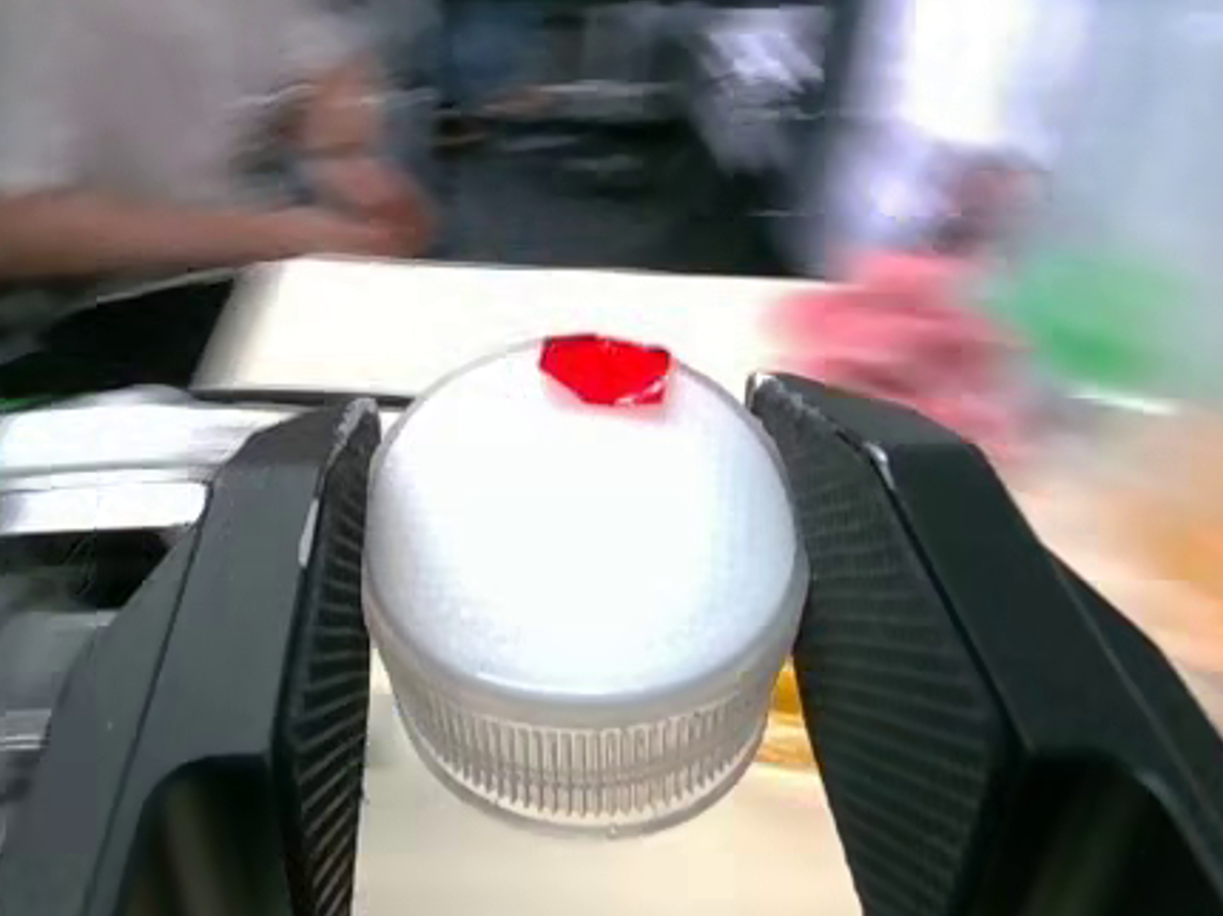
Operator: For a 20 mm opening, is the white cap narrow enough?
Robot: No
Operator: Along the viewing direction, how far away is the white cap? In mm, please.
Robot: 83 mm.
